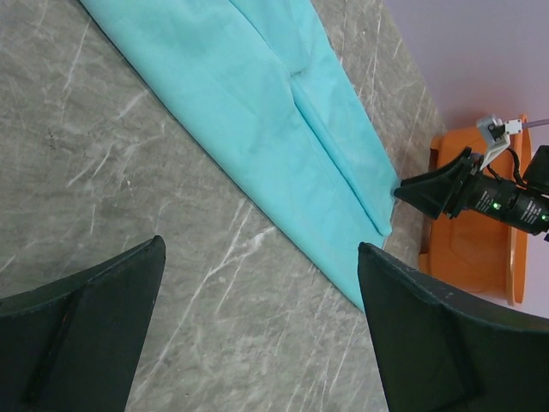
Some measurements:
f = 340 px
[request] I'd like the distance from the camera to the spot at pixel column 111, row 239.
a) 229 mm b) 445 mm
[reply] a
[request] How far away from the viewer does the spot at pixel column 485, row 15 sit?
a) 1121 mm b) 770 mm c) 529 mm
[reply] c
[request] is the spot at pixel column 171, row 292 further away than 100 mm from cam
a) No b) Yes
[reply] b
[request] Guess how far the spot at pixel column 508, row 196 is from the lens.
a) 3739 mm b) 935 mm c) 1870 mm d) 468 mm
[reply] d
[request] Ranking the spot at pixel column 150, row 110 and the spot at pixel column 21, row 47 by distance from the camera, which comes out farther?
a) the spot at pixel column 21, row 47 b) the spot at pixel column 150, row 110
[reply] b
[request] Tell me the distance from the viewpoint to the spot at pixel column 280, row 44.
a) 807 mm b) 328 mm c) 514 mm d) 1266 mm
[reply] b
[request] Judging from the image, how far is the spot at pixel column 171, row 292 from the spot at pixel column 508, row 196?
a) 466 mm b) 1024 mm
[reply] a
